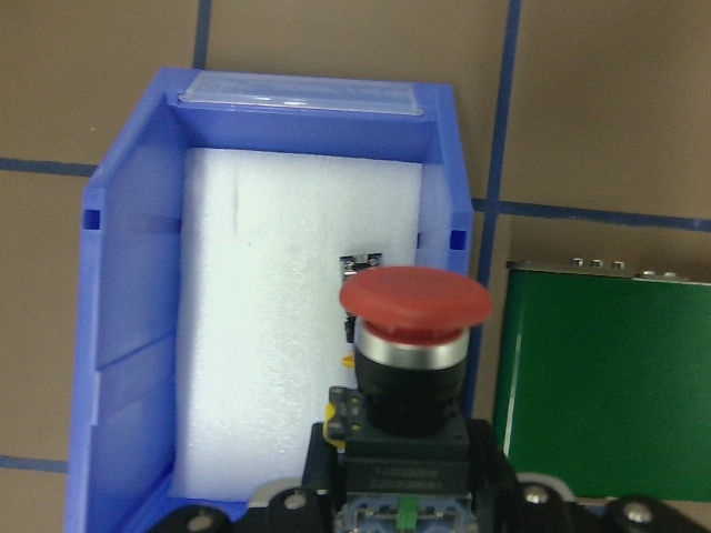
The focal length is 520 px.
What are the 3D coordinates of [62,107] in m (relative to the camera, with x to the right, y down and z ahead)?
(-0.228, -0.124, 0.396)

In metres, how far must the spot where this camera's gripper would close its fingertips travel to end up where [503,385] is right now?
0.208

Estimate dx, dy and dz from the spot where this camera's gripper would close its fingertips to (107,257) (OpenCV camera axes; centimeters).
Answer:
(-14.9, -6.4, 11.9)

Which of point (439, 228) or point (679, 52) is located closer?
point (439, 228)

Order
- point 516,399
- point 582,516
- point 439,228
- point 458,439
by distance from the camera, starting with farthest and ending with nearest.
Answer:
point 516,399 → point 439,228 → point 458,439 → point 582,516

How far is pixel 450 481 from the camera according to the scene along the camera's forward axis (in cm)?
13.1

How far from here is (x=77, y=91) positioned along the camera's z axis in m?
0.396

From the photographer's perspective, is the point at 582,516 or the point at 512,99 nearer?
the point at 582,516

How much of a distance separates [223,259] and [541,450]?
10.16 inches

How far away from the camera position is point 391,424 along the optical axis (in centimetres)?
13.3

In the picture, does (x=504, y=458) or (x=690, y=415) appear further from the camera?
(x=690, y=415)

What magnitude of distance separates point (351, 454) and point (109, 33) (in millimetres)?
396

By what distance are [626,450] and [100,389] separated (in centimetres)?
33.1

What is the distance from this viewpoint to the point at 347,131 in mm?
352

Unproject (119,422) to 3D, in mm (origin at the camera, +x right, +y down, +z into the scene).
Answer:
(-140, 90, 302)

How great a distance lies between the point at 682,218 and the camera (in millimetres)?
410

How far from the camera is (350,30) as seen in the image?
0.397 meters

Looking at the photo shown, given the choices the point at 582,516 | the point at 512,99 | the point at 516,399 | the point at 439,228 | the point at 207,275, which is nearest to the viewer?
the point at 582,516

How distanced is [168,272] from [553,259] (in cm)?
29.3

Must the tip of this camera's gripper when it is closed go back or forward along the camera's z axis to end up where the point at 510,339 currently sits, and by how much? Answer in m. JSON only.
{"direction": "forward", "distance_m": 0.186}

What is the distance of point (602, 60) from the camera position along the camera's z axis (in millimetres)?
403

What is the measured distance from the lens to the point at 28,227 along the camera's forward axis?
1.317 ft

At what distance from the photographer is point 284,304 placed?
0.379 meters

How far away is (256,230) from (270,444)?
15.9 cm

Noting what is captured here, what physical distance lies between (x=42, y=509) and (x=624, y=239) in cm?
51.4

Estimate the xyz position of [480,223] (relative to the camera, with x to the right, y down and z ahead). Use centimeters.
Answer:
(9.6, -3.5, 40.7)

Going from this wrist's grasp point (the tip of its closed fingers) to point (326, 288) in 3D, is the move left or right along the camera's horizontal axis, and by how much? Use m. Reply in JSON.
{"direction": "left", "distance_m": 0.037}
